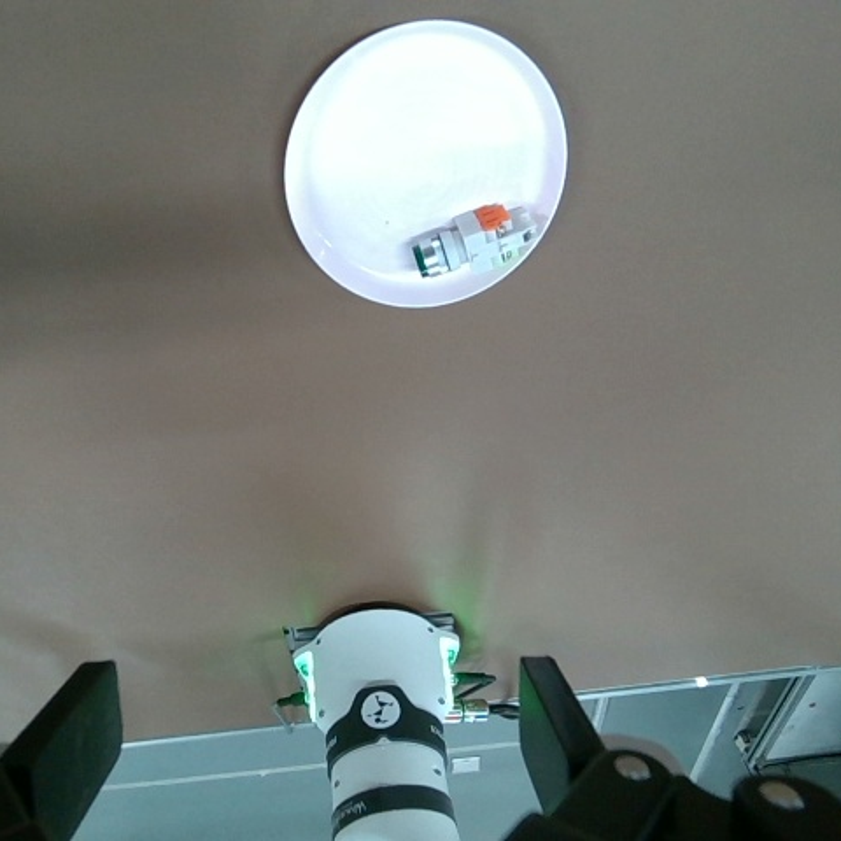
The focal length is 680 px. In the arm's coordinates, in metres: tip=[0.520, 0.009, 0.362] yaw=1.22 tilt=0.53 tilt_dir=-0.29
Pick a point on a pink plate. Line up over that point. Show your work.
Pink plate: pixel (379, 158)
Going straight down, the gripper lands at: (321, 185)
Error right in the image ≈ 0.039 m
Error up in the image ≈ 0.016 m
Image right, in the arm's axes = (cos(yaw), sin(yaw)) = (cos(1.22), sin(1.22)) = (0.344, 0.939)
Image up, in the arm's axes = (-sin(yaw), cos(yaw)) = (-0.939, 0.344)
Move = error right * image right + error up * image up = 0.039 * (0.344, 0.939) + 0.016 * (-0.939, 0.344) = (-0.002, 0.042) m
New position = tip + move = (0.520, 0.009) + (-0.002, 0.042) = (0.518, 0.051) m
Length of the move = sqrt((-0.002)^2 + 0.042^2) = 0.042 m
Already lined up (within 0.02 m)? 0.042 >= 0.02, so no
